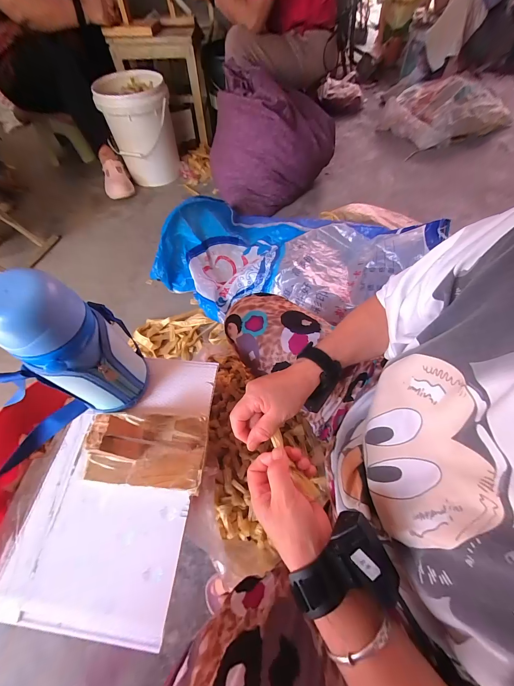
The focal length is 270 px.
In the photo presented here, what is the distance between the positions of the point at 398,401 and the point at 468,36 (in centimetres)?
230.0

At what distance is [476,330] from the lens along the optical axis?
231 millimetres

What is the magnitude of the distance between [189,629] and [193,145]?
5.751 ft

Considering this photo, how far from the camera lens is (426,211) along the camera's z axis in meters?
1.223

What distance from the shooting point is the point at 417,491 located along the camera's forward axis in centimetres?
26.1

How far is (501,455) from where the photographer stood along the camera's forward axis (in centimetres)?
19.3

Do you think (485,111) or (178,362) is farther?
(485,111)

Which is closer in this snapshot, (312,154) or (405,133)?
(312,154)

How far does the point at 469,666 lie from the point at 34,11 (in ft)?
5.990

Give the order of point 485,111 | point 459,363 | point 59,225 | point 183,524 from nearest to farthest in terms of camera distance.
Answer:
point 459,363 → point 183,524 → point 59,225 → point 485,111

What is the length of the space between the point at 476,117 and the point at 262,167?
1183 millimetres

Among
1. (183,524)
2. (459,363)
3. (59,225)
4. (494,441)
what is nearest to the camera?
(494,441)

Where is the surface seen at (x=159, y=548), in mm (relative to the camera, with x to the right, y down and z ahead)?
(-108, 228, 304)

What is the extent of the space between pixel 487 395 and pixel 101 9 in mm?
1645

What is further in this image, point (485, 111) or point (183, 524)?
point (485, 111)

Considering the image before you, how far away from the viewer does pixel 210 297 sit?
2.696ft

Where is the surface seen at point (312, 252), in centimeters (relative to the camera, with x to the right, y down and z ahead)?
(16.3, -26.7, 81.2)

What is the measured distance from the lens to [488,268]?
0.233 metres

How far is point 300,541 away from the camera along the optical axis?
0.824 ft

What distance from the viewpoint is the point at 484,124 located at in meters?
1.381

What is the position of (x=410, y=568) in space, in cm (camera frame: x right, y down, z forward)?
(13.5, 19.7, 24.1)

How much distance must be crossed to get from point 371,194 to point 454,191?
0.363 meters

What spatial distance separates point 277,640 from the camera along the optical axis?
0.268 meters
